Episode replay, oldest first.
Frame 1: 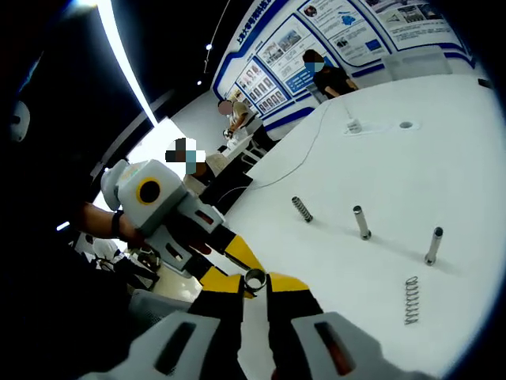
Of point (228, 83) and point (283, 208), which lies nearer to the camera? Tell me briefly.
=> Going with point (283, 208).
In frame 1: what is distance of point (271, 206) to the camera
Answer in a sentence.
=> Its depth is about 439 mm.
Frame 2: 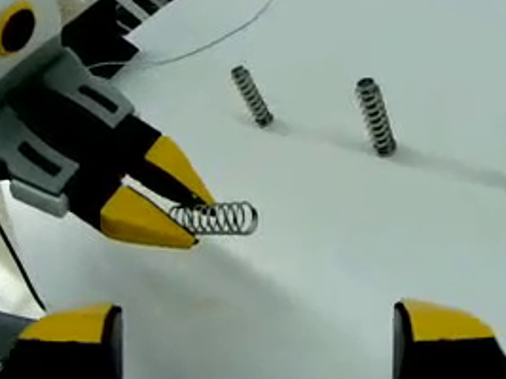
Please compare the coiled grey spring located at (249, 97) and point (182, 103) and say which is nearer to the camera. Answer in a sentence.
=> It's the coiled grey spring located at (249, 97).
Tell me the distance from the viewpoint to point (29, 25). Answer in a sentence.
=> It's about 157 mm away.
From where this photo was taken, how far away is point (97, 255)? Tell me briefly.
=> 326 mm or so.
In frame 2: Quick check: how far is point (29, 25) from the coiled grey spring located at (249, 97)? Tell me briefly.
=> Around 200 mm.
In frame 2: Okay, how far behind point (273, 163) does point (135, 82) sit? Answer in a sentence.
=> Point (135, 82) sits 253 mm further back.
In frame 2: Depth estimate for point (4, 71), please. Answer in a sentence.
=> Point (4, 71) sits about 163 mm away.
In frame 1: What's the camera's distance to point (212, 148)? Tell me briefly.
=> Depth: 4594 mm.
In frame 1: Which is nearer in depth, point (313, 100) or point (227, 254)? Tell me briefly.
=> Point (227, 254), by the look of it.
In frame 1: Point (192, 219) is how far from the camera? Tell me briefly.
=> 167 mm or so.
